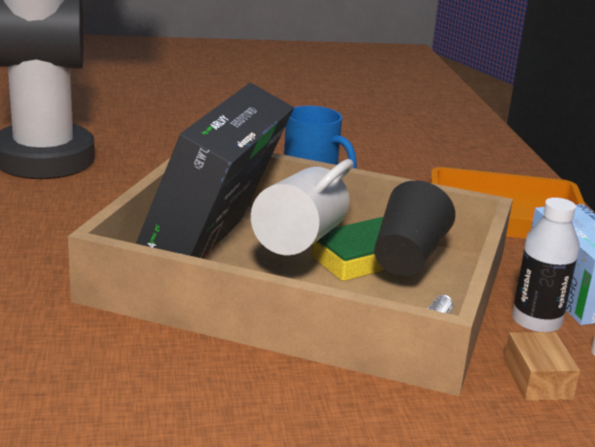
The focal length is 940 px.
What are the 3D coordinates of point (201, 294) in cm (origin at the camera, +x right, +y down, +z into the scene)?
(-9.2, 6.8, 90.1)

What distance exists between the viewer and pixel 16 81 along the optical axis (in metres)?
1.193

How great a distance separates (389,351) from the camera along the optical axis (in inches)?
33.78

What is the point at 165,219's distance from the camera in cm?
95.6

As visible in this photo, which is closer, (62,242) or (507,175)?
(62,242)

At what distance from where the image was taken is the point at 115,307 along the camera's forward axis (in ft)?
3.090

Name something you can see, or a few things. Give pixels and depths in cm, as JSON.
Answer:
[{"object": "block", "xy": [541, 366], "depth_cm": 84.5}, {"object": "mug", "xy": [301, 208], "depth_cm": 94.3}, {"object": "cup", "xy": [413, 226], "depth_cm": 97.0}]

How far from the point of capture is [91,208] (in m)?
1.153

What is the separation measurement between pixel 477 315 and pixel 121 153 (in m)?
0.633

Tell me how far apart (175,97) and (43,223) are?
0.490 meters

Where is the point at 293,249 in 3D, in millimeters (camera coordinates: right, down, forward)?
(-4, 27, 955)

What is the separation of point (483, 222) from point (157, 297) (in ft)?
1.307

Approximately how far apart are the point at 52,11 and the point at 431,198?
519 mm

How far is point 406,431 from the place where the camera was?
31.62 inches

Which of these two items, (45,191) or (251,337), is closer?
(251,337)

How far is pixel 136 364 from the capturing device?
34.20 inches

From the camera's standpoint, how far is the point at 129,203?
100.9 centimetres
